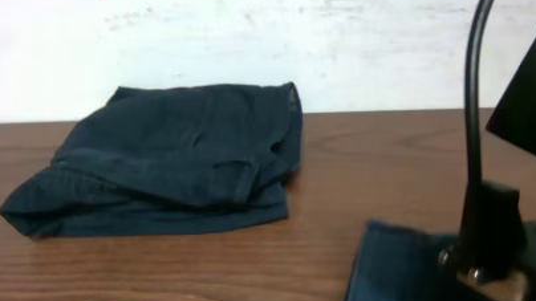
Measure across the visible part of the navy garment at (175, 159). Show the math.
Real span: about 23.7 cm
Endpoints: (51, 163), (300, 156)
Span in pixels = sqrt((300 - 51)^2 + (163 - 156)^2) = 249 px
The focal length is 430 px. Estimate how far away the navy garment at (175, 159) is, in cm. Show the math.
Depth = focal length * real span / span in pixels = 430 * 23.7 / 249 = 40.9 cm
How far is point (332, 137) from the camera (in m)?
0.548
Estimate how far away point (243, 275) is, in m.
0.341
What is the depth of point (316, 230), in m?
0.389
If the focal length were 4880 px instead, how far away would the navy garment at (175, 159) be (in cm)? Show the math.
Depth = focal length * real span / span in pixels = 4880 * 23.7 / 249 = 464.5 cm
